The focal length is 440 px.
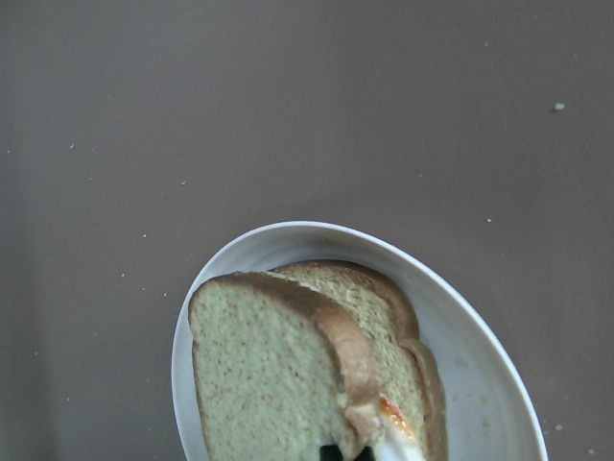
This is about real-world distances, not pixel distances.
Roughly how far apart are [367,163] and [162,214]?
0.154 meters

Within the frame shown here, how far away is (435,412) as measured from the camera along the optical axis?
0.186m

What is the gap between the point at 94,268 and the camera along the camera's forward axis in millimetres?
350

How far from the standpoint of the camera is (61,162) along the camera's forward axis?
1.184 feet

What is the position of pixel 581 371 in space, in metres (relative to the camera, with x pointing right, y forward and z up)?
(0.106, 0.172, -0.055)

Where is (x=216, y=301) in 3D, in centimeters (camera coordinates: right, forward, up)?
(-3.9, 18.7, -3.0)

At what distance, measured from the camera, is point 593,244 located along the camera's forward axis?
16.6 centimetres

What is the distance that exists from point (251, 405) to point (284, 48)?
174 mm

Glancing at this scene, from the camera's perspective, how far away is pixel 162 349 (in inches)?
12.30

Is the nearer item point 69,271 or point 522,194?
point 522,194

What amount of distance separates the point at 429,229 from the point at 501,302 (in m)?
0.043

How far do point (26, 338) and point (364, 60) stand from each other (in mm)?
416

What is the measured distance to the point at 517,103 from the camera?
17.5 centimetres

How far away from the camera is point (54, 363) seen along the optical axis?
1.320 feet

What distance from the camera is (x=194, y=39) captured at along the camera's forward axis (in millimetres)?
266

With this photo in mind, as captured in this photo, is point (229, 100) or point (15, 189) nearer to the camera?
point (229, 100)

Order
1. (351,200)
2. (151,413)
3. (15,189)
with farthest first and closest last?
(15,189), (151,413), (351,200)

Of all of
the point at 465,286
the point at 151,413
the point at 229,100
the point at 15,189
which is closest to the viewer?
the point at 465,286

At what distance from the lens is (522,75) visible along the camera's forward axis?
0.173m

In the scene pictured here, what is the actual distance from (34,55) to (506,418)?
1.393 feet

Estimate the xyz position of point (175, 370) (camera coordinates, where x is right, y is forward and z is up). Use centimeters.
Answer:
(-8.0, 26.6, -8.5)

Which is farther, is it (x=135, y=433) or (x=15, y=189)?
(x=15, y=189)

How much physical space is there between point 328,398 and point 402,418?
2.55 inches
